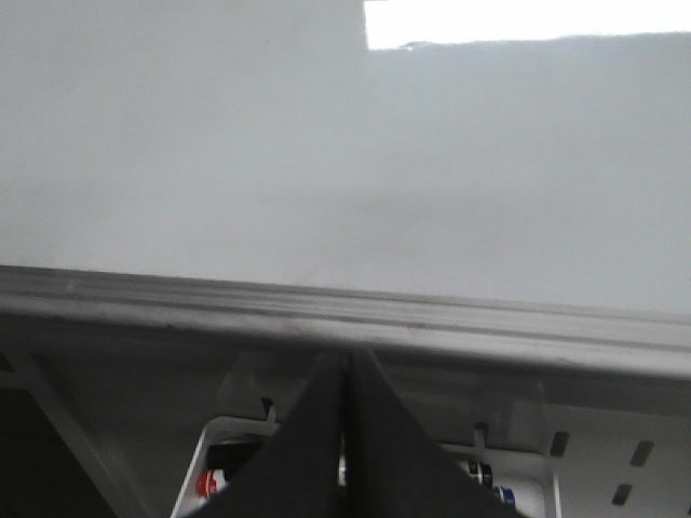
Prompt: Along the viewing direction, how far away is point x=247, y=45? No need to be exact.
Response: Estimated at 21 cm.

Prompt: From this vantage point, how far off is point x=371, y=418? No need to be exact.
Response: Point x=371, y=418 sits about 9 cm away.

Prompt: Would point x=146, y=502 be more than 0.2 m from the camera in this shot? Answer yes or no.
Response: Yes

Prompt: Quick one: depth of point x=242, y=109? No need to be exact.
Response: Roughly 21 cm from the viewpoint.

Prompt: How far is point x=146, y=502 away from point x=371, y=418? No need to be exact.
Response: They're about 40 cm apart.

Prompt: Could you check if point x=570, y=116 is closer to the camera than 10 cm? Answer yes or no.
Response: No

